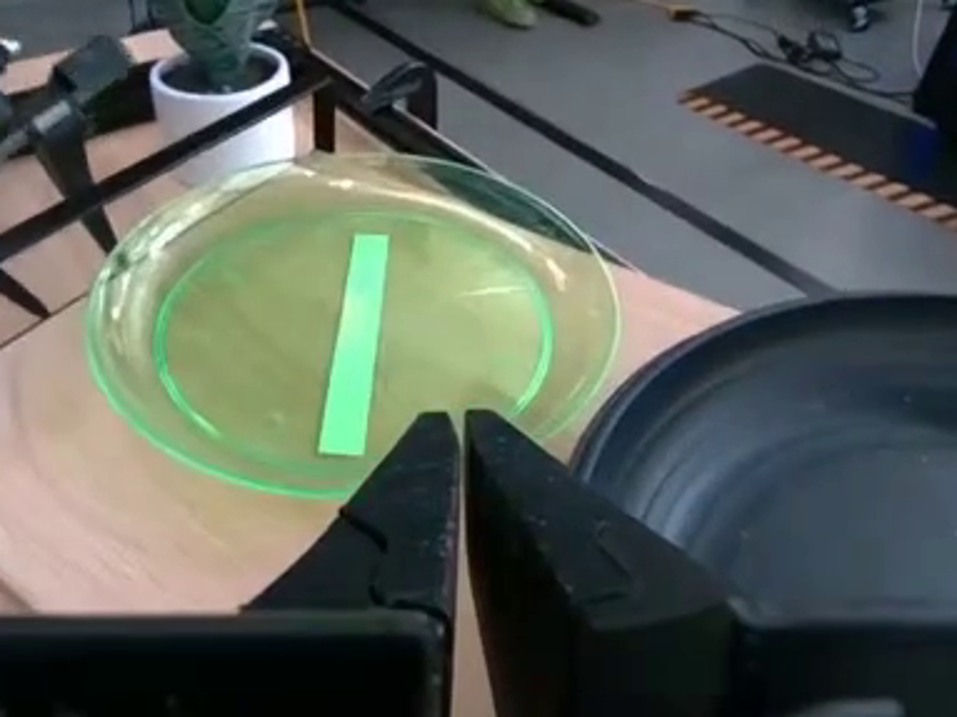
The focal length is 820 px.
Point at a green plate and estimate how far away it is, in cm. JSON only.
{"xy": [348, 293], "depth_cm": 26.2}
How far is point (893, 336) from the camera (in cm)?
21.8
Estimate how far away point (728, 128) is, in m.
2.503
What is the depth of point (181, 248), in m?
0.266
